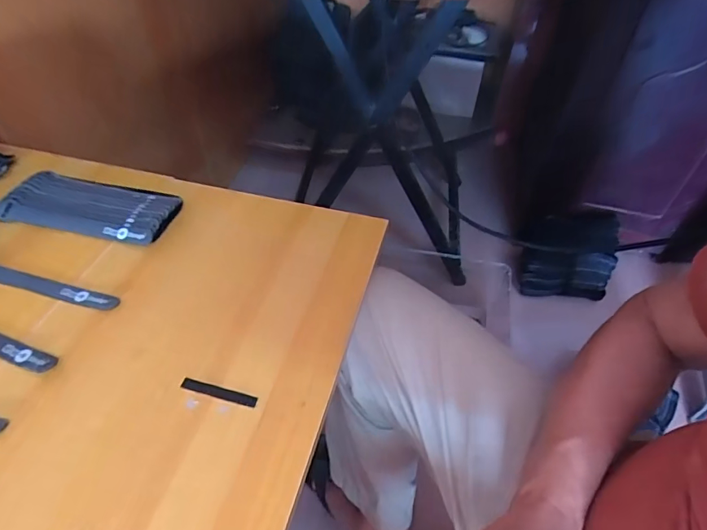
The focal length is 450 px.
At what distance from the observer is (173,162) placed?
1340 mm

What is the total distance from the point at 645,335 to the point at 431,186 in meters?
1.041

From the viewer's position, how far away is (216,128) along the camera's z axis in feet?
4.423

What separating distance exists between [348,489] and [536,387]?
359 mm

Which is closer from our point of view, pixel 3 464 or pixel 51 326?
pixel 3 464

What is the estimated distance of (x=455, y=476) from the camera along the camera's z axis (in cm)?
43.6

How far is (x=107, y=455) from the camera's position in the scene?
14.56 inches

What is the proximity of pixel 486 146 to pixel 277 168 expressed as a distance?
0.727 metres

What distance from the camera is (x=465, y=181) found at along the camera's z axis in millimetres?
1450

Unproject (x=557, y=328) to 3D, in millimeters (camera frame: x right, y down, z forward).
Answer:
(590, 184, 1250)

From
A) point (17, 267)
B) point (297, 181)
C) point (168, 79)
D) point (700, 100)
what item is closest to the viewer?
point (17, 267)

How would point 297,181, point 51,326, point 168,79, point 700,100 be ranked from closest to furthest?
1. point 51,326
2. point 700,100
3. point 168,79
4. point 297,181

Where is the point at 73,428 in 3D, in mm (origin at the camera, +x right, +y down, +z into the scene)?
(-230, 136, 385)

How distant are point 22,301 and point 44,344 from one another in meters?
0.067

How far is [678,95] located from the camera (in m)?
0.910

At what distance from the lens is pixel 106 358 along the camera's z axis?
43.2 centimetres

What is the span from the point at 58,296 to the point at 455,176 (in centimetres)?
119.7

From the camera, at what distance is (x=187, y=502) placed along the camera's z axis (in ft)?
1.140

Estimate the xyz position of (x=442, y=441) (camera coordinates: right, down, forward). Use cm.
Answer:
(9.3, 18.1, 45.2)

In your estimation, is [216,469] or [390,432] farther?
[390,432]

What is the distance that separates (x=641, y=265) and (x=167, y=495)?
1299 millimetres

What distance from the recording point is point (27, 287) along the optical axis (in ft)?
1.592

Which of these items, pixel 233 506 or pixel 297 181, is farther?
pixel 297 181
